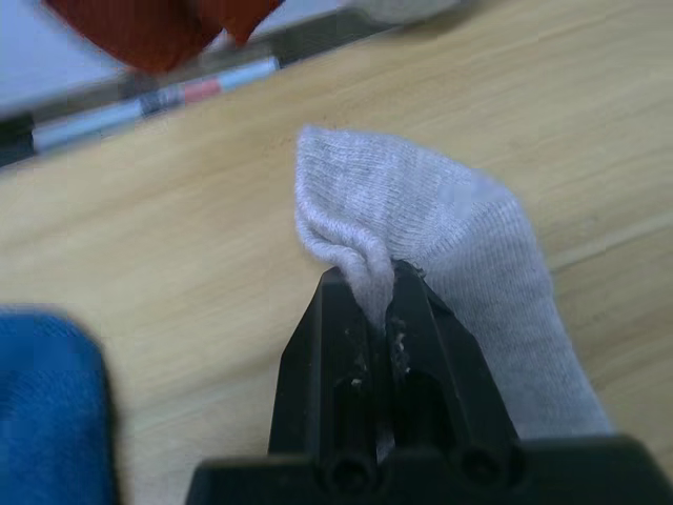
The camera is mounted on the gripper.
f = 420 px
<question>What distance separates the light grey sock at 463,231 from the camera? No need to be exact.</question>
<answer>10 cm</answer>
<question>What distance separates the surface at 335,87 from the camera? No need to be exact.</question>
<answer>15 cm</answer>
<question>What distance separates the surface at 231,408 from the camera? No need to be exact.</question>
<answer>11 cm</answer>
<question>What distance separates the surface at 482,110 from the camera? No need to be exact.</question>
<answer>14 cm</answer>
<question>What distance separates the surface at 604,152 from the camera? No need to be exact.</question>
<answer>13 cm</answer>
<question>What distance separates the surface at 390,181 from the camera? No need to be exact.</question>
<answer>11 cm</answer>
